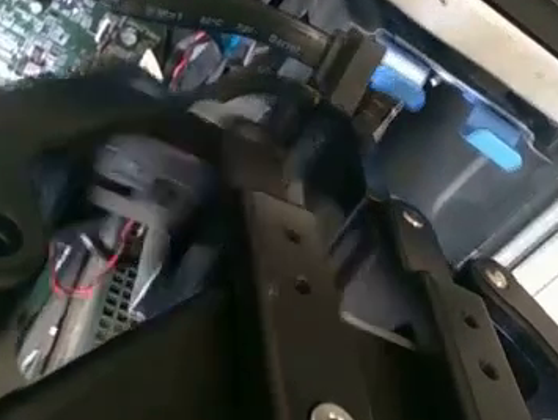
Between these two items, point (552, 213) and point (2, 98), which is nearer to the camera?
point (2, 98)

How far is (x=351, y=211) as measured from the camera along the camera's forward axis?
0.131m

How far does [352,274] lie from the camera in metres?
0.125

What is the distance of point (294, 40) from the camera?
117 mm

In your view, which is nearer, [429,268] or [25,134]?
[25,134]

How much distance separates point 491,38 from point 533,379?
6.8 centimetres

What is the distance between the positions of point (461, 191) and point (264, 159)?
0.100 m

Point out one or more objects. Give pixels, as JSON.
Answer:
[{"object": "flat black wire", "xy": [216, 13]}]

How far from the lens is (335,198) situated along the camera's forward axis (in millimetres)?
138

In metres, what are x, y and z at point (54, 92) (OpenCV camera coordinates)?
(-0.036, -0.019, 0.099)

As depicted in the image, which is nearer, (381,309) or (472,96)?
(381,309)

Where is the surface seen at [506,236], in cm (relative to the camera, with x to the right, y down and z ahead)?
(6.1, 0.7, 16.5)

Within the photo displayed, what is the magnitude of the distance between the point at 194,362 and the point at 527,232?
0.114 meters

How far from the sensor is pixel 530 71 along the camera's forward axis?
0.132m

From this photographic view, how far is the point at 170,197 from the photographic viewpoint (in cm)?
10.5

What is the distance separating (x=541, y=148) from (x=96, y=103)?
11.3 cm

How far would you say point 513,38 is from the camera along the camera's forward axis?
127mm

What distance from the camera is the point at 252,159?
0.368 ft
